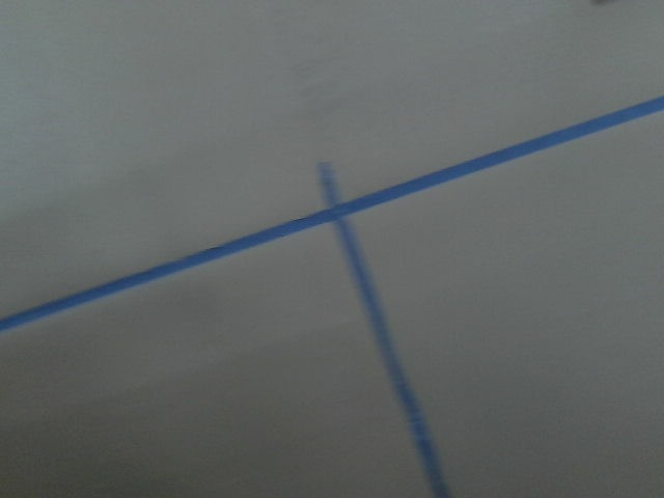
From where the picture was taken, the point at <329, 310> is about 374 mm away.
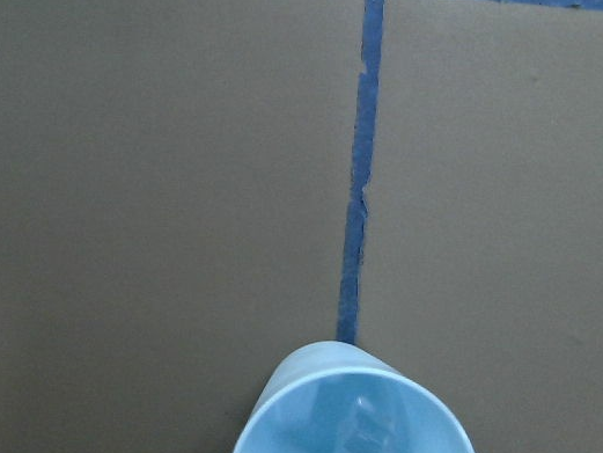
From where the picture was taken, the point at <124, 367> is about 244 mm away.
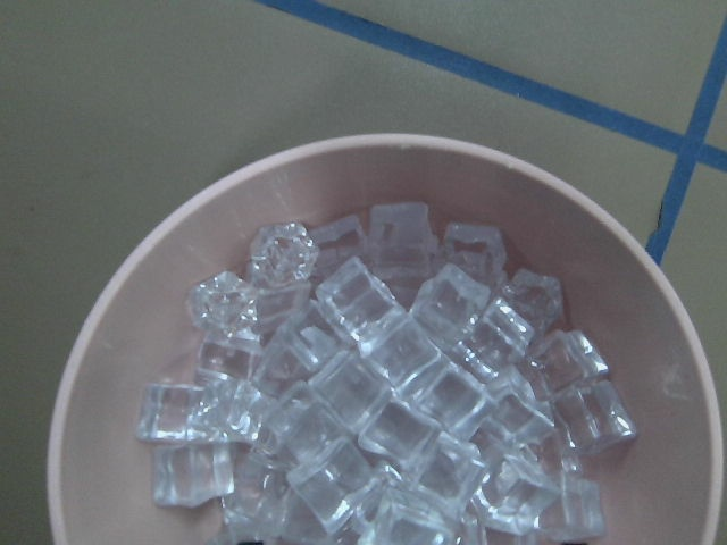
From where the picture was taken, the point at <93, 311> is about 152 mm away.
